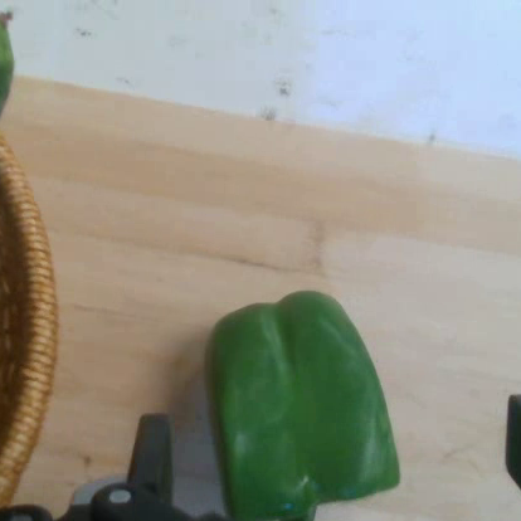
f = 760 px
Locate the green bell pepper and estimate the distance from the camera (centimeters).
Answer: column 301, row 405, 25.7 centimeters
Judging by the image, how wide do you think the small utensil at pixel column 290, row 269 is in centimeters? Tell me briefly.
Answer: This photo doesn't show any small utensil.
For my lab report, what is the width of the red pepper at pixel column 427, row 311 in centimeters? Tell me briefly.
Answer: There isn't a red pepper in this view.
